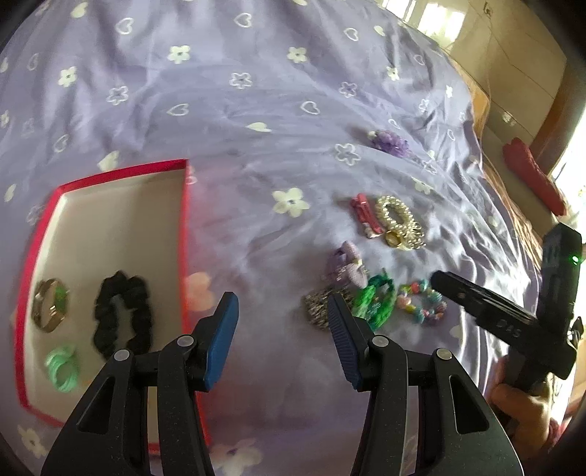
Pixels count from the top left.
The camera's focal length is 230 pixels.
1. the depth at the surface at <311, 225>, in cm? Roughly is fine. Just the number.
24
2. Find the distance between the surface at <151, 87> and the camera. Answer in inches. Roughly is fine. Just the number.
12
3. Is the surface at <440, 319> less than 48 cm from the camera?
Yep.
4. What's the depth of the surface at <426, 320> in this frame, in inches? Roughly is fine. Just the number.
8
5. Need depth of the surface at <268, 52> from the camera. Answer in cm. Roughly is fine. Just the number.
35
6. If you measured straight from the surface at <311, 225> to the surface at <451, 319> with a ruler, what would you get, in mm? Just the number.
195
